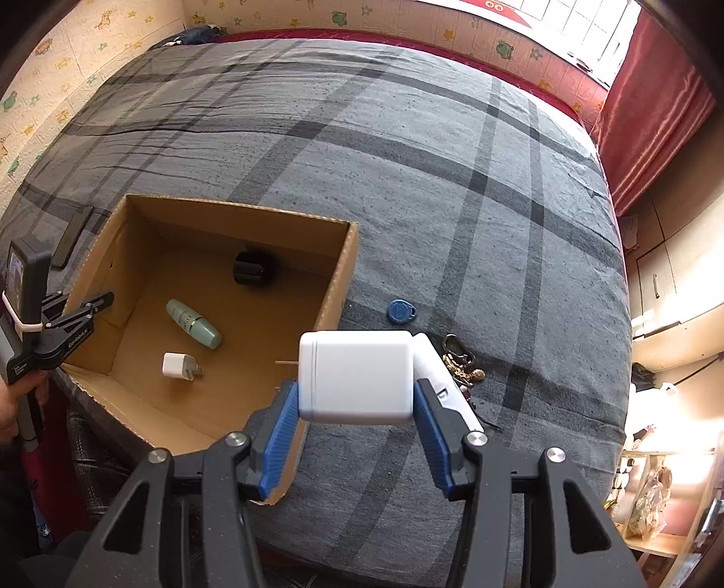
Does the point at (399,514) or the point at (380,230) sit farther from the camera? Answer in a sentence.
The point at (380,230), it's more distant.
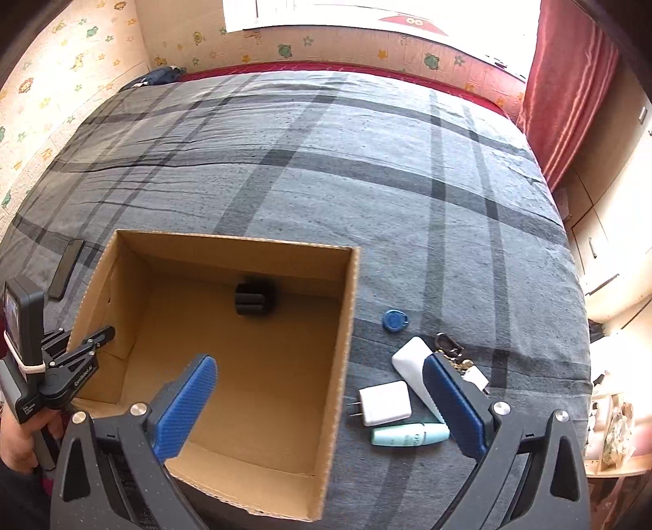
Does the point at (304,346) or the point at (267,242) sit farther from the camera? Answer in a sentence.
The point at (304,346), it's more distant.
